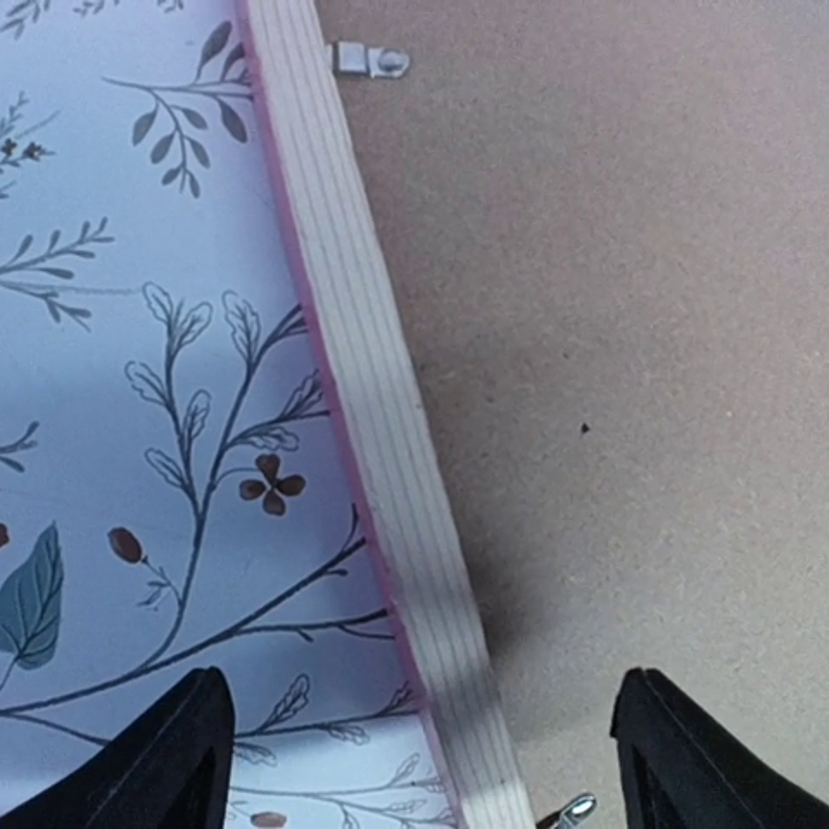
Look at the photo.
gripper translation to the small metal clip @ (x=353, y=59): 17 mm left, 108 mm up and 82 mm forward
